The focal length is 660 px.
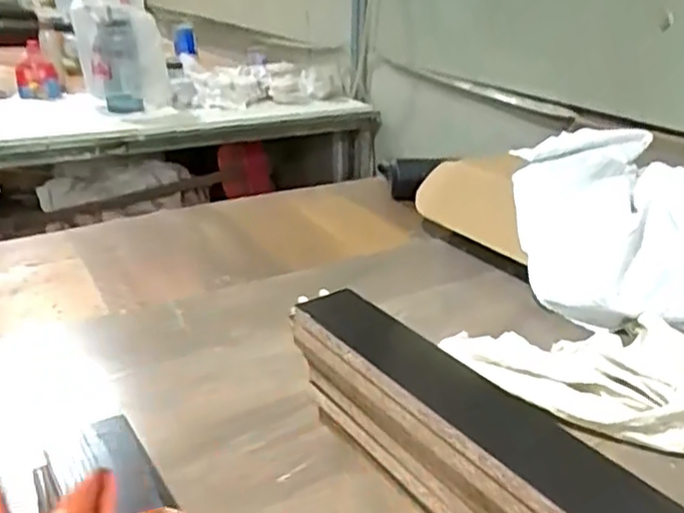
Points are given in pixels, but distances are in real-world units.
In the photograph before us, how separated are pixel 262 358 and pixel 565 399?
0.305 metres

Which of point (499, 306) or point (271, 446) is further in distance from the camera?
point (499, 306)

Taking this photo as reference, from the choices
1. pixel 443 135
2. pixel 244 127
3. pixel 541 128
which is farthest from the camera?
pixel 244 127

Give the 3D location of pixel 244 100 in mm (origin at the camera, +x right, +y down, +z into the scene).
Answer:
(-254, -409, 1754)

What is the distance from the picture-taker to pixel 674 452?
1.782 feet

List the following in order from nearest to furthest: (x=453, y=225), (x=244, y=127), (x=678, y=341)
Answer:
(x=678, y=341), (x=453, y=225), (x=244, y=127)

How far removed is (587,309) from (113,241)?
70.3 centimetres

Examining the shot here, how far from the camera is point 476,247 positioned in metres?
0.975

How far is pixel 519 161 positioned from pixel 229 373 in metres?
0.524

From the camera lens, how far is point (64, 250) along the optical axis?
994 millimetres

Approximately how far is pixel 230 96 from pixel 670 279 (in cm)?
130.3

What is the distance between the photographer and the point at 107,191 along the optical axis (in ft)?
7.383

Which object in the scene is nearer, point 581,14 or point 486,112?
point 486,112

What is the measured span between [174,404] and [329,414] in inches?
6.35

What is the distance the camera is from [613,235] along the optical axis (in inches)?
27.98

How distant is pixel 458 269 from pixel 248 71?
3.543 ft

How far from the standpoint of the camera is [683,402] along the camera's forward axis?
21.33 inches

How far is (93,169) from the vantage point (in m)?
2.210

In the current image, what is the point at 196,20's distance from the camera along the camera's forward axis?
90.28 inches

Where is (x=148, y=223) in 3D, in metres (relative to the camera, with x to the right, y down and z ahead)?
(-0.310, -0.052, 1.084)

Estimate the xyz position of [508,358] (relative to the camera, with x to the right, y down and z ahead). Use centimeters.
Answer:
(16.7, 10.2, 65.2)

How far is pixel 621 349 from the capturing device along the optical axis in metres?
0.679

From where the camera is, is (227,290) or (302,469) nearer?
(302,469)
